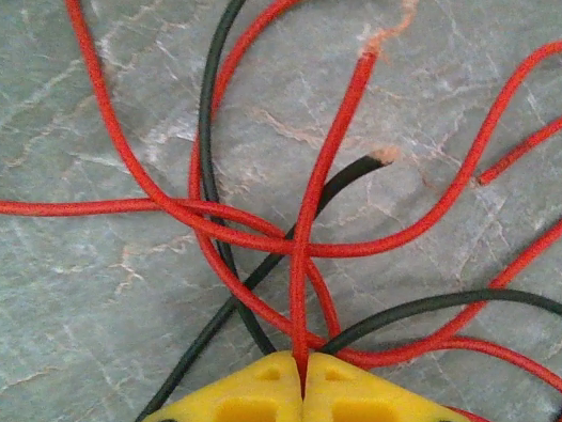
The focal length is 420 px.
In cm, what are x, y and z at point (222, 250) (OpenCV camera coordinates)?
(-1.6, 1.1, 11.3)

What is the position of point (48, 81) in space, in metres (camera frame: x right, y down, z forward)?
(-0.063, -0.035, 0.118)

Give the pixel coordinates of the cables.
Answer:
[212,217]

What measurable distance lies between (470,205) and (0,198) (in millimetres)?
129

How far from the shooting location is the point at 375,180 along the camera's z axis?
0.12m

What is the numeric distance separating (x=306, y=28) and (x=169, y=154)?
0.172 feet

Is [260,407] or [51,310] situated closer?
[260,407]

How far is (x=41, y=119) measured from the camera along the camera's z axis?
0.12 metres

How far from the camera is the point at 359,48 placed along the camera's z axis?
119 millimetres

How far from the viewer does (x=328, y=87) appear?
0.12 metres

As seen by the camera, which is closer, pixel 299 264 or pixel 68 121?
pixel 299 264

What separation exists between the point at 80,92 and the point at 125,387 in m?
0.08

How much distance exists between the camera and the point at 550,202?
116mm

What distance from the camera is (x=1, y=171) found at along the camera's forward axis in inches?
4.58

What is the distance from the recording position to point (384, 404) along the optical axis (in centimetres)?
6.9

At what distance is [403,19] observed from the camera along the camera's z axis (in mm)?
119

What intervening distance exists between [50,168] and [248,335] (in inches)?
2.77
